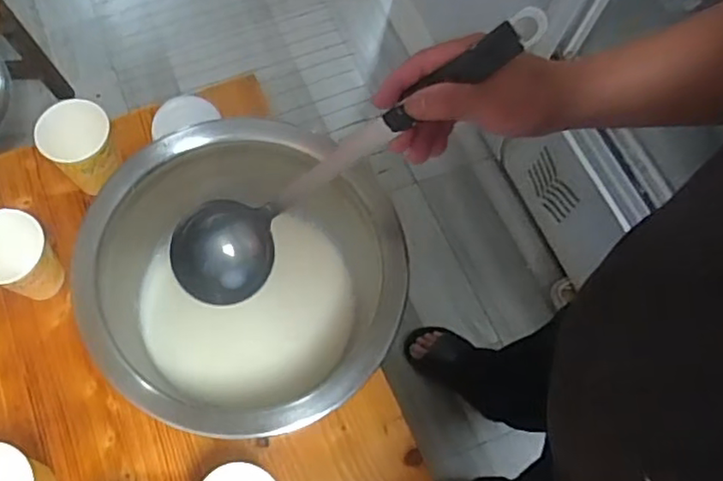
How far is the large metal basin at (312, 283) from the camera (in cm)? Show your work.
Edges: (71, 279), (408, 279)
True size ≈ 33.0 cm
Size in pixels = 408 − 71 = 337 px
Focal length ≈ 630 px
Depth = focal length × true size ÷ size in pixels = 630 × 33.0 ÷ 337 = 61.7 cm
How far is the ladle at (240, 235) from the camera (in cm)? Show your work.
Edges: (201, 303), (532, 8)
True size ≈ 34.5 cm
Size in pixels = √((532 − 201)² + (303 − 8)²) = 443 px
Depth = focal length × true size ÷ size in pixels = 630 × 34.5 ÷ 443 = 49.1 cm
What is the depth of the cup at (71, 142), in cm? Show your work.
Edges: (47, 109), (115, 170)
True size ≈ 10.4 cm
Size in pixels = √((115 − 47)² + (170 − 109)²) = 91 px
Depth = focal length × true size ÷ size in pixels = 630 × 10.4 ÷ 91 = 72.0 cm
